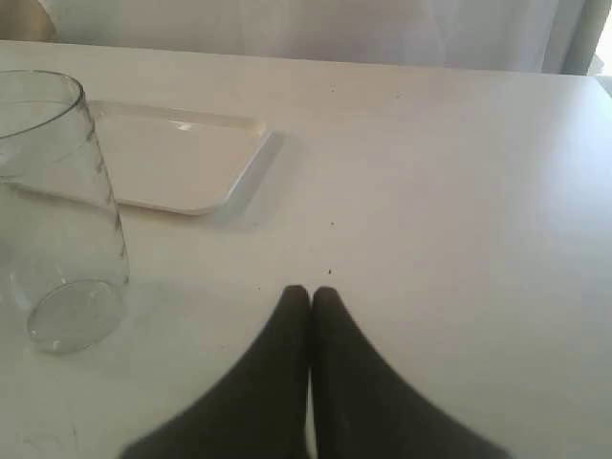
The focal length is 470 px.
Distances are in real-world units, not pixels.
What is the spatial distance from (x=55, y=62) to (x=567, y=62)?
2.596 ft

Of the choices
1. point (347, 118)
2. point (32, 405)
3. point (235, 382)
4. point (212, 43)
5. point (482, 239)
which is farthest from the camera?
point (212, 43)

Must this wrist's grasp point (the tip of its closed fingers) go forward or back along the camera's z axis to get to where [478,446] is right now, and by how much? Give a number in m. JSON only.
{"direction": "back", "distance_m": 0.062}

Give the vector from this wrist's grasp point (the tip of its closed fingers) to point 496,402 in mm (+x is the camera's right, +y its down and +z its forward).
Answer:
(104, 73, 142)

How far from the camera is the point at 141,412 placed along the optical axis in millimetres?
259

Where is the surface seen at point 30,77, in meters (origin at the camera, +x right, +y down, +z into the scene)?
(-0.154, -0.073, 0.267)

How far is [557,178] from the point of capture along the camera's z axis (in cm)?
44.5

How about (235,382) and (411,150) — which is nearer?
(235,382)

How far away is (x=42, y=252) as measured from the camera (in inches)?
10.19

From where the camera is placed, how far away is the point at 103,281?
30.1 cm

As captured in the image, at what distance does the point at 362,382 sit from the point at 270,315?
243mm

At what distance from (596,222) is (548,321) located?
0.133 meters

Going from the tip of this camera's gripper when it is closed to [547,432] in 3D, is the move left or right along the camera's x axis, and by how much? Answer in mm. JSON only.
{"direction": "right", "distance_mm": 124}

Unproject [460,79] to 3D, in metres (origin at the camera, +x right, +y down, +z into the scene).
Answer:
(0.212, -0.176, 0.649)

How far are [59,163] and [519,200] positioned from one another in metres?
0.359

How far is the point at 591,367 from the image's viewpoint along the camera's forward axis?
0.278m

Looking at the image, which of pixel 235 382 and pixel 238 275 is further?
pixel 238 275

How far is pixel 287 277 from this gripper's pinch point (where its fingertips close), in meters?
0.222

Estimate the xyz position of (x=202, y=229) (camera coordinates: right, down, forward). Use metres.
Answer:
(-0.085, 0.018, 0.388)

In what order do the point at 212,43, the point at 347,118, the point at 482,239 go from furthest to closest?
the point at 212,43 → the point at 347,118 → the point at 482,239

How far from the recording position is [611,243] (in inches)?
14.53

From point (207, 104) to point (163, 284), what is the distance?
316mm

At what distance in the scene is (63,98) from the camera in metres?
0.275

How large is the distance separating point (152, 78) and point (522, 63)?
547mm

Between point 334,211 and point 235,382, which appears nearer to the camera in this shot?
point 235,382

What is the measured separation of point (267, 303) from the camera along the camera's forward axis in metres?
0.321

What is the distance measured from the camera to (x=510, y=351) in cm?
28.8
